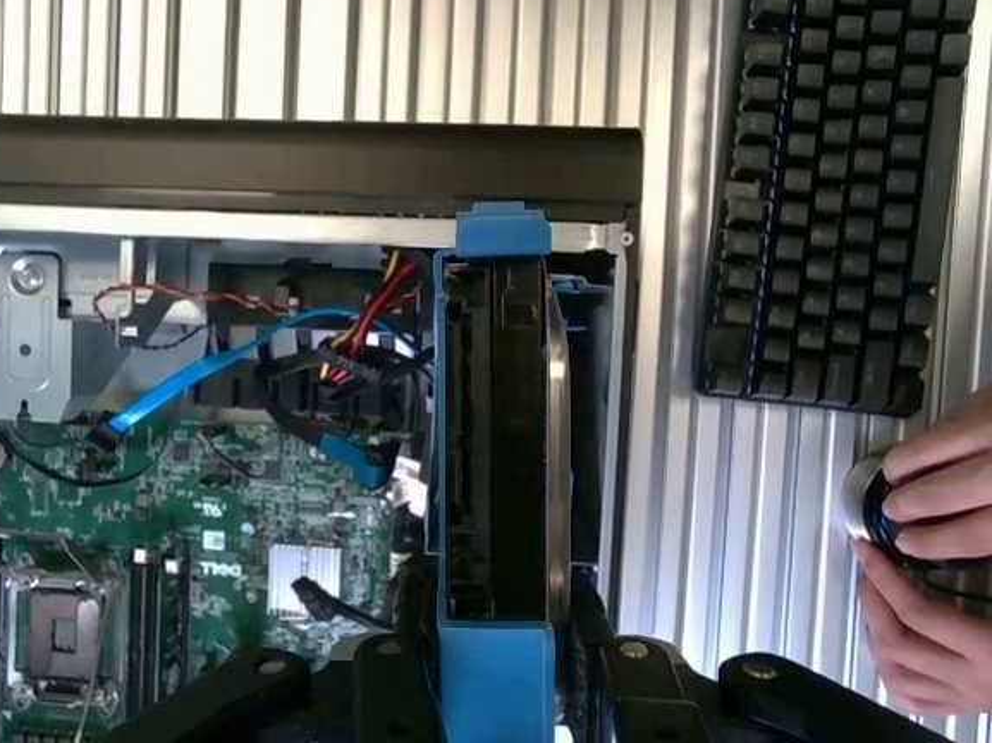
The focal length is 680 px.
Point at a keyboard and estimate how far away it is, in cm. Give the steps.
Position in the image: (848, 159)
Edges: (732, 141), (947, 169)
Size in the image = sqrt((947 - 732)^2 + (169 - 141)^2) = 217 px
True size: about 11.6 cm
Depth = focal length * true size / size in the image = 680 * 11.6 / 217 = 36.4 cm
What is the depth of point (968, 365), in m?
0.405
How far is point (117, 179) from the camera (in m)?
0.264
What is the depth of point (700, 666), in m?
0.425
